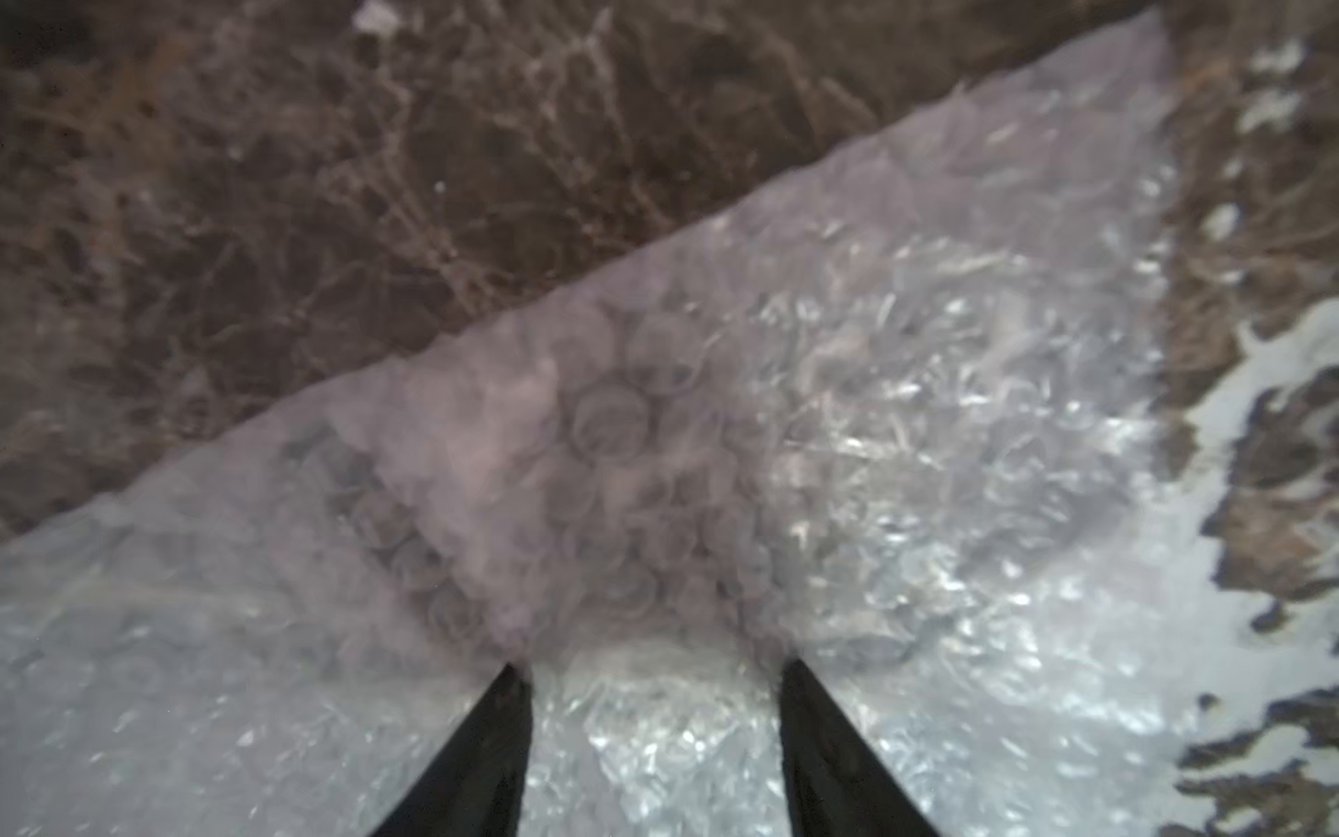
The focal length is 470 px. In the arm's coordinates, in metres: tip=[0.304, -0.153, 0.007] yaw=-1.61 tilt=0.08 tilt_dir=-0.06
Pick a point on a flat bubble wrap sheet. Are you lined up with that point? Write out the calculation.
Flat bubble wrap sheet: at (869, 363)
Going straight down, the gripper lands at: (654, 683)
Gap right in the image: about 0.031 m
Gap up in the image: about 0.063 m
Image right, in the arm's axes = (cos(yaw), sin(yaw)) = (cos(-1.61), sin(-1.61)) = (-0.039, -0.999)
Image up, in the arm's axes = (-sin(yaw), cos(yaw)) = (0.999, -0.039)
Move = gap right * image right + gap up * image up = 0.031 * (-0.039, -0.999) + 0.063 * (0.999, -0.039) = (0.062, -0.033) m
Goal = tip + move = (0.304, -0.153) + (0.062, -0.033) = (0.366, -0.186) m
Length of the move = sqrt(0.062^2 + (-0.033)^2) = 0.070 m
Lined up (within 0.02 m)? 0.070 >= 0.02, so no
